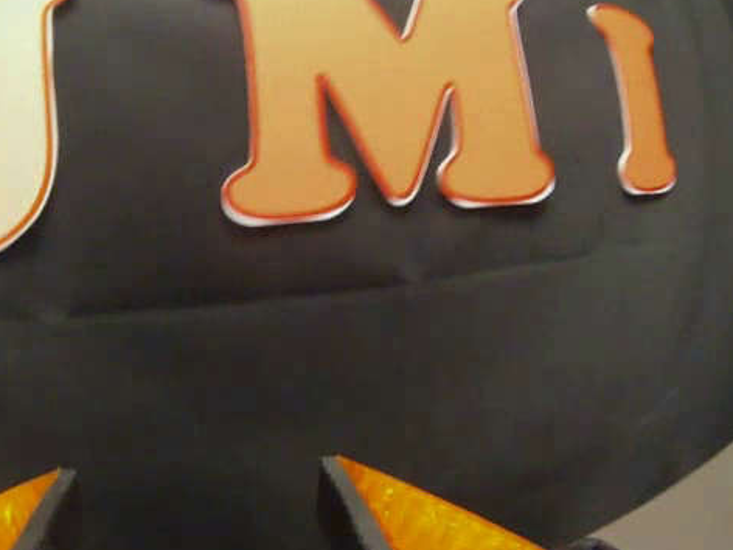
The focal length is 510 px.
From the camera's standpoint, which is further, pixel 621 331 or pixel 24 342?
pixel 621 331

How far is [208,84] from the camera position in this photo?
0.41 meters

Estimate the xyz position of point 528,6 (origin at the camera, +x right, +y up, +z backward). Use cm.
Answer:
(24.1, 37.4, -54.4)

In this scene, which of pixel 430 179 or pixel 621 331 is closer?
pixel 430 179

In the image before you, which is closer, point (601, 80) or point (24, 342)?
point (24, 342)

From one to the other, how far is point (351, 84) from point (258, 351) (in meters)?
0.31

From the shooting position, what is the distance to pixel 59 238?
15.36 inches

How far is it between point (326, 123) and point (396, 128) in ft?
0.23

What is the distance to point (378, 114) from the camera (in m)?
0.47

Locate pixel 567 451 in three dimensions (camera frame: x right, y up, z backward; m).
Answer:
(0.305, -0.273, -0.644)

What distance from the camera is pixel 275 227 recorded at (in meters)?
0.46

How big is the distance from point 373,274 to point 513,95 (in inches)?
11.22

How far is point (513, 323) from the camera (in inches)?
22.40

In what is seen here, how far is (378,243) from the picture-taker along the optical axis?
1.617 ft

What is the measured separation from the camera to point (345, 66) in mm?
456

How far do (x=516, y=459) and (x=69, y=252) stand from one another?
0.59 meters

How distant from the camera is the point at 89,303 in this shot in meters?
0.41

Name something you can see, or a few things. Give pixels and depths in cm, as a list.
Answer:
- booth wall [182, 344]: 44.3 cm
